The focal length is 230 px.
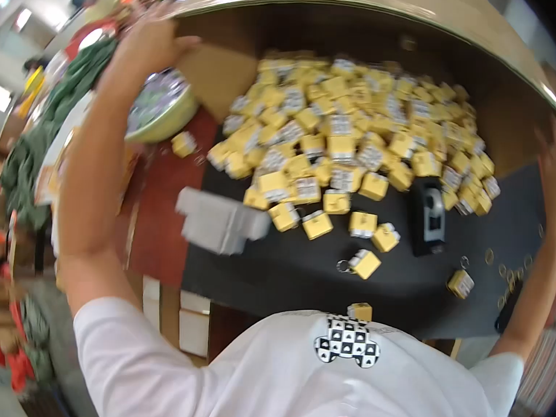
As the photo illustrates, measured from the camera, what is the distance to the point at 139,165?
0.581 meters

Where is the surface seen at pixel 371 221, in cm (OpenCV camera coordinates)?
(17.3, 2.2, 39.2)

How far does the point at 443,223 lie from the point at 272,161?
359mm

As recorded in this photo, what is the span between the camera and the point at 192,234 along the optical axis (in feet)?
1.461

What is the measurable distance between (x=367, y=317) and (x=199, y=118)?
2.125 ft

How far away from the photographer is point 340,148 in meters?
0.393

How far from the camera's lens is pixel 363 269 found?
37.3cm

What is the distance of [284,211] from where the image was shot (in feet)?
1.380

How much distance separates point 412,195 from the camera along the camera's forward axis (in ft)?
1.287

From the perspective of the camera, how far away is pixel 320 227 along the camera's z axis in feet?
1.336

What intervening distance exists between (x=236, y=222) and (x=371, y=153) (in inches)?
11.33

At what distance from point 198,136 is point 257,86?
0.210 m

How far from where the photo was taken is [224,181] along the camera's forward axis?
0.683 m

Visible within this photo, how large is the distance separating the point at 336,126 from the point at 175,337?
3.245 ft

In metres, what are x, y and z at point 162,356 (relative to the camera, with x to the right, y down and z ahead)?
(-0.108, 0.141, 0.160)

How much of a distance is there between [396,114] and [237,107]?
14.69 inches

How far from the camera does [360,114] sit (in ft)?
1.439

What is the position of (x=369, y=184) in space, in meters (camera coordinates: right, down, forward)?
(0.179, -0.049, 0.412)
